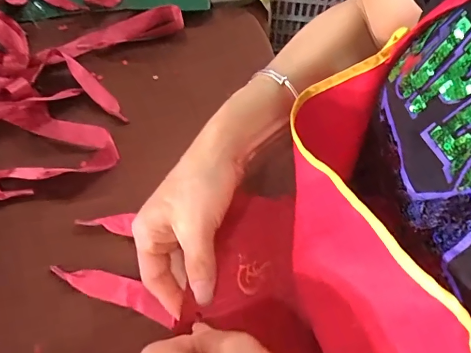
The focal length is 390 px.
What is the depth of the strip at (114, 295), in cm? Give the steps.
Edges: (50, 269), (174, 319)
Actual size ~ 10.3 cm
Apparent size = sqrt((174 - 50)**2 + (319 - 269)**2) = 134 px
Depth = focal length * actual size / apparent size = 390 * 10.3 / 134 = 30.0 cm
